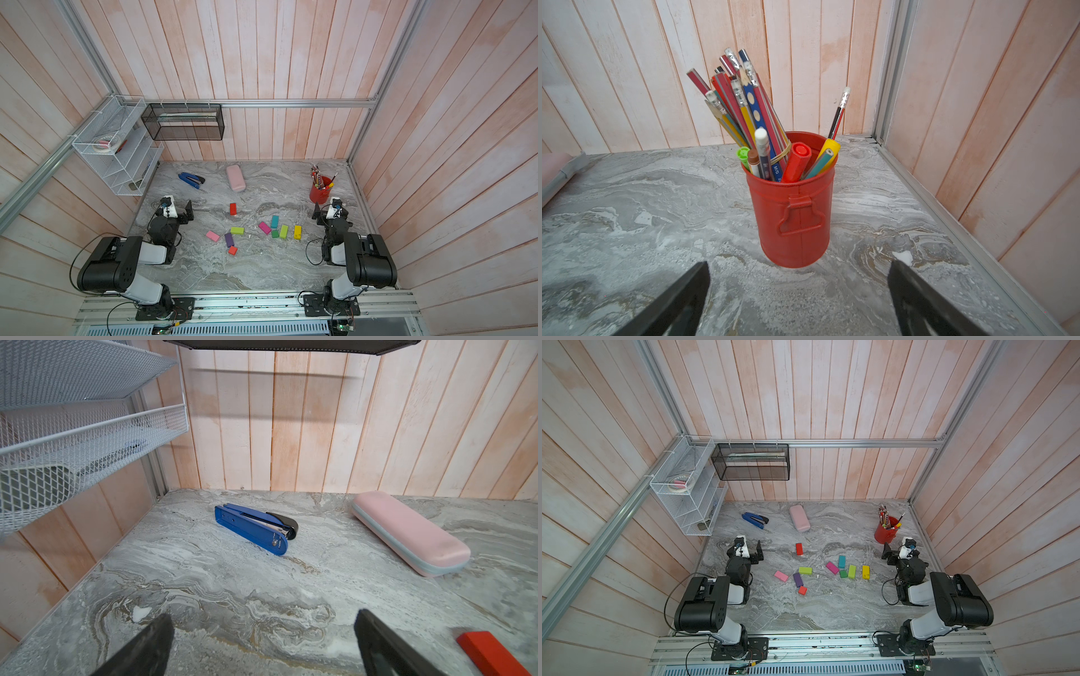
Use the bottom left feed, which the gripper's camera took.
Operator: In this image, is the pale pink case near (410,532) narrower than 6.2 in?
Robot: yes
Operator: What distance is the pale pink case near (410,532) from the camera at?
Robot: roughly 0.271 m
